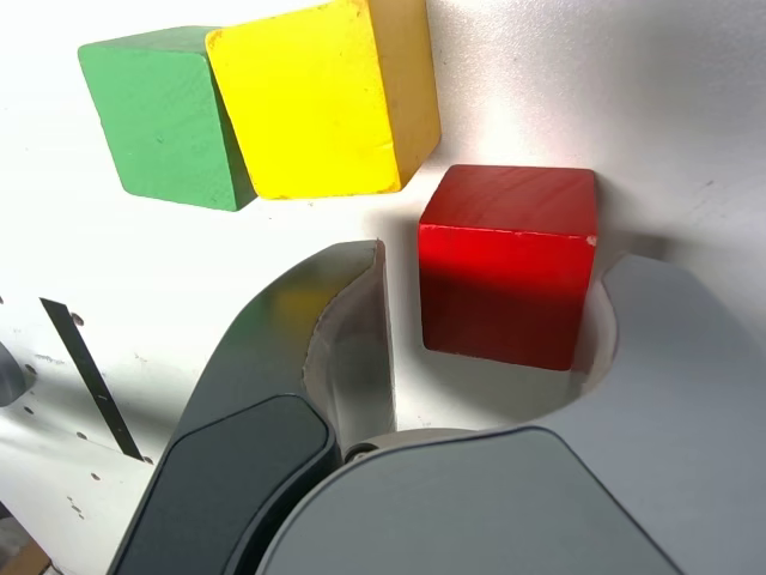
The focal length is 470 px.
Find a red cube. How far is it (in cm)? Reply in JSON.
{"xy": [506, 234], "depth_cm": 10.4}
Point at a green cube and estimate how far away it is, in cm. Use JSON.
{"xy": [171, 140], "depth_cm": 12.2}
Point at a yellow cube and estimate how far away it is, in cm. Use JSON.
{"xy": [328, 86], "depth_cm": 9.9}
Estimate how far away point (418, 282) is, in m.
0.17
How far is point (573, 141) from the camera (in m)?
0.13
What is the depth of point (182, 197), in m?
0.13
